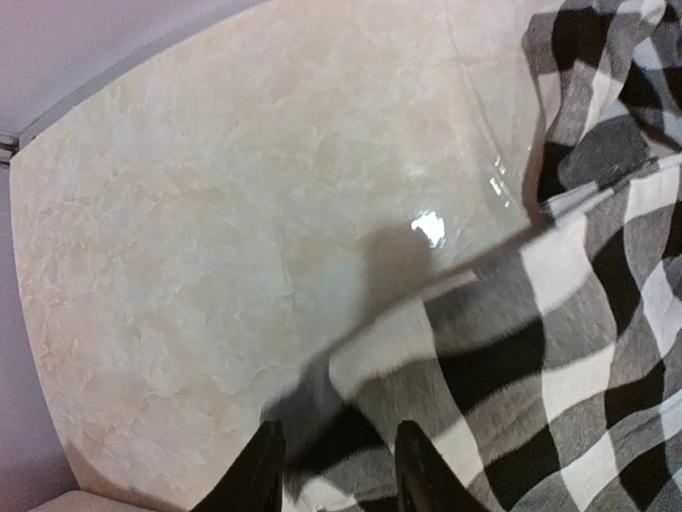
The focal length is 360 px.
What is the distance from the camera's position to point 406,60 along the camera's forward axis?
0.19 m

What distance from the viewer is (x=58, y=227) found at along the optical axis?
0.825 ft

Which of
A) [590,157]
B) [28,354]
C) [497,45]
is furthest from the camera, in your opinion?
[28,354]

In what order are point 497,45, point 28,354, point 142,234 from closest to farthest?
1. point 497,45
2. point 142,234
3. point 28,354

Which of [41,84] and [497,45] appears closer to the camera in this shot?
[497,45]

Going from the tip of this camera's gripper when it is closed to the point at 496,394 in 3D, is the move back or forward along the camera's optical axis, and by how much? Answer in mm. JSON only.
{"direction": "forward", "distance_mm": 61}

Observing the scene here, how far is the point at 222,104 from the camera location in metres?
0.21

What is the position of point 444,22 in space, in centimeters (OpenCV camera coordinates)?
(6.5, -13.9, 18.5)

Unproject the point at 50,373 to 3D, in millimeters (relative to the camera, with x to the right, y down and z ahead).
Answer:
(-277, 118, 259)

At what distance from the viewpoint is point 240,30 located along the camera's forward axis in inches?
8.38

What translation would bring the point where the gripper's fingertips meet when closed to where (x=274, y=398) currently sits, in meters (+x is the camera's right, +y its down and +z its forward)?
(-0.040, 0.038, 0.116)

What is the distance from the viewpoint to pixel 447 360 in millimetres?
160

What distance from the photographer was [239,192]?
0.696 feet

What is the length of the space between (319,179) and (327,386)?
119mm

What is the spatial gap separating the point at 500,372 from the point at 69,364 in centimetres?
33.3

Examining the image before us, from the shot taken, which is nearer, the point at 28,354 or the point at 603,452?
the point at 603,452

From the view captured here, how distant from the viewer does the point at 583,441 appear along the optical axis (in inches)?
5.80

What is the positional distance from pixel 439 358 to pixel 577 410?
0.08 meters

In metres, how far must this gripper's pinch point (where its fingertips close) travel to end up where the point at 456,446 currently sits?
0.10

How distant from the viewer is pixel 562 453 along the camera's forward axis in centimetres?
14.7

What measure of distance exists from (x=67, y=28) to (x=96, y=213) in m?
0.15

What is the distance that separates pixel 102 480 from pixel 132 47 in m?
0.39

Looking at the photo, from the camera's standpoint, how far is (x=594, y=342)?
0.15m

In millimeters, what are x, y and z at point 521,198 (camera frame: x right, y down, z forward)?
(99, -28, 178)

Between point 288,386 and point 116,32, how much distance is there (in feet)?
0.96

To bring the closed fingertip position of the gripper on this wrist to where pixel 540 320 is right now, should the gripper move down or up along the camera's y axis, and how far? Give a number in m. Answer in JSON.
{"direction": "up", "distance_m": 0.019}

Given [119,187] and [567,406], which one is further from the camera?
[119,187]
